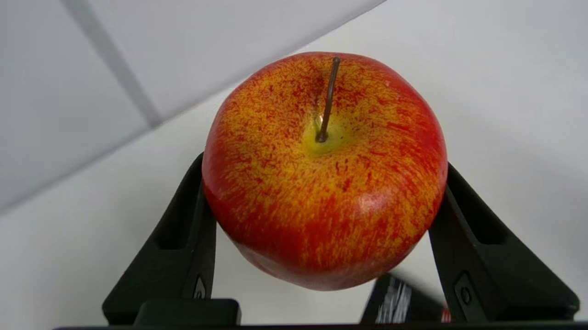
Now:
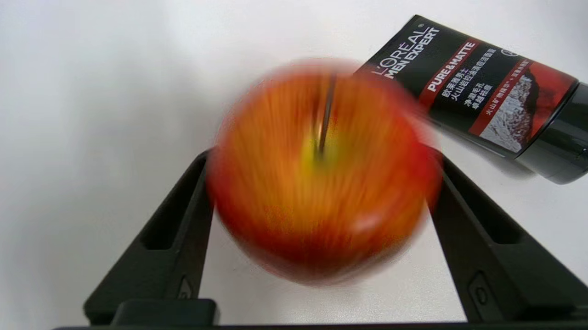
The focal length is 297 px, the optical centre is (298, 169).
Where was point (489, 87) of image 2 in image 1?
out of view
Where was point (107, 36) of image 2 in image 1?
out of view
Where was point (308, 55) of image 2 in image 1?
out of view
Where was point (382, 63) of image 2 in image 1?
out of view
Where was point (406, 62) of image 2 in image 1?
out of view
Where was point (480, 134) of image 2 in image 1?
out of view
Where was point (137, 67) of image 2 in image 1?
out of view
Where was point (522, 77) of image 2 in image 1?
out of view
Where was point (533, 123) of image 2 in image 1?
out of view
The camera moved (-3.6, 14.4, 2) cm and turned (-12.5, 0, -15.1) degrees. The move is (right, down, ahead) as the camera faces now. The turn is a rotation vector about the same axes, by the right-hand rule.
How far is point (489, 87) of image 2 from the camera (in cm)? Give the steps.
Same point in image 1: out of view, so can't triangulate
Depth ≈ 15.7 cm
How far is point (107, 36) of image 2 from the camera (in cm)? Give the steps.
Same point in image 1: out of view, so can't triangulate
Depth ≈ 18.9 cm
